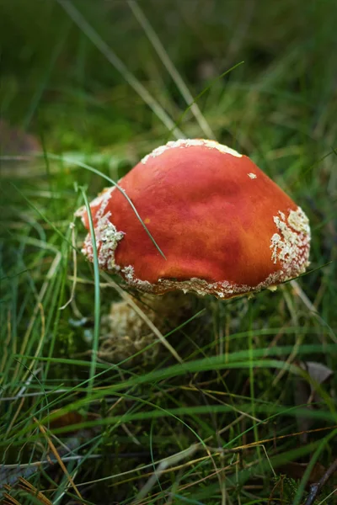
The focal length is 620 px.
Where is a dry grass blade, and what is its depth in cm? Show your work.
Pixel: (58, 457)
Edges: (35, 417), (81, 499)
Size in pixels = sqrt((81 - 35)^2 + (499 - 417)^2) = 94 px
Actual size ≈ 3.6 cm
Depth = focal length * actual size / size in pixels = 620 * 3.6 / 94 = 23.7 cm
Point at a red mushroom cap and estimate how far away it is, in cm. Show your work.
Pixel: (200, 223)
Edges: (77, 213), (309, 233)
Size in pixels = sqrt((309 - 77)^2 + (233 - 213)^2) = 233 px
Actual size ≈ 9.1 cm
Depth = focal length * actual size / size in pixels = 620 * 9.1 / 233 = 24.2 cm
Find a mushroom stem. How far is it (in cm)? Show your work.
Pixel: (141, 327)
Edges: (98, 354), (188, 295)
Size in pixels = sqrt((188 - 98)^2 + (354 - 295)^2) = 108 px
Actual size ≈ 5.1 cm
Depth = focal length * actual size / size in pixels = 620 * 5.1 / 108 = 29.3 cm
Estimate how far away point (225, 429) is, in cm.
26.2
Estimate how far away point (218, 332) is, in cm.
30.3
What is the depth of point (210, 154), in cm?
25.0
